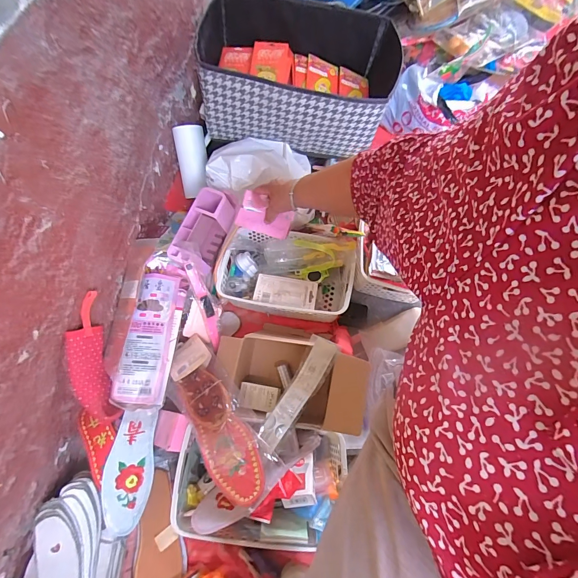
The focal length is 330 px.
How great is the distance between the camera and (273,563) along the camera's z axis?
602mm

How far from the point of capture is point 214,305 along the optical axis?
28.54 inches

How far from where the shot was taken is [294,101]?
2.298 ft

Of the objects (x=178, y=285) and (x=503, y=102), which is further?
(x=178, y=285)

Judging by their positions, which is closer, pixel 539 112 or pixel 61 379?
pixel 539 112

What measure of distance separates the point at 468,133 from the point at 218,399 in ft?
1.807

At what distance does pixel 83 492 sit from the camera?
590mm

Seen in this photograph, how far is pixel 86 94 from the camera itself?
57.2 centimetres

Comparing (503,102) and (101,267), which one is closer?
(503,102)

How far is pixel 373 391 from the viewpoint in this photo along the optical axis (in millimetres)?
677

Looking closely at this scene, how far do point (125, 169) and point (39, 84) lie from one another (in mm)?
229

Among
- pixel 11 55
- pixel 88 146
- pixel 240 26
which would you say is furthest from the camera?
pixel 240 26

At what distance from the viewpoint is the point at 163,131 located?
0.839m

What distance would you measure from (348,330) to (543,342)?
1.991 feet

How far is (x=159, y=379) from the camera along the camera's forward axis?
667 mm

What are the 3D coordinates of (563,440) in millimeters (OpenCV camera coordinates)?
(125, 69, 150)

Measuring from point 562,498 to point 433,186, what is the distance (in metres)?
0.218

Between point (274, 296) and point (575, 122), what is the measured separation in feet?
2.050

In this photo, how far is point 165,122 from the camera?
2.783 ft

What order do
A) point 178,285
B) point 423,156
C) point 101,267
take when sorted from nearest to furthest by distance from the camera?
point 423,156 → point 101,267 → point 178,285

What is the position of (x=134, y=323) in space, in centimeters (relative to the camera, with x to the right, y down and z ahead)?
(-32.7, 7.3, 69.1)

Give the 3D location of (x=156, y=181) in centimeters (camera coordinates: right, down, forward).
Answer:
(-34.0, -27.4, 83.9)

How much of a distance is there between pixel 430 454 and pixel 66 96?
68.8 centimetres
